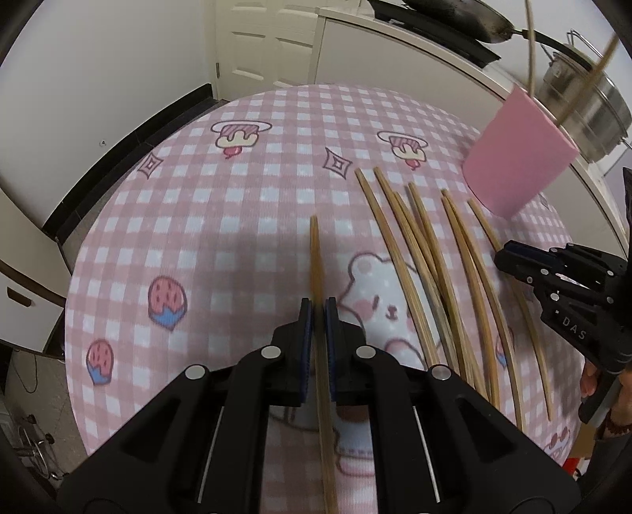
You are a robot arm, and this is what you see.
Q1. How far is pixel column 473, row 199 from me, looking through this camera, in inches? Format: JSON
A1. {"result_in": 7}

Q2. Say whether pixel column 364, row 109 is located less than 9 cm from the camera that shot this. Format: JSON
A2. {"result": false}

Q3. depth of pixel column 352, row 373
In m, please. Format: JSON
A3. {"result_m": 0.07}

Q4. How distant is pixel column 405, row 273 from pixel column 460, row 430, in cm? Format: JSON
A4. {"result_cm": 11}

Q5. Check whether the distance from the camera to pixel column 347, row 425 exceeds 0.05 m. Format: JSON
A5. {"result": true}

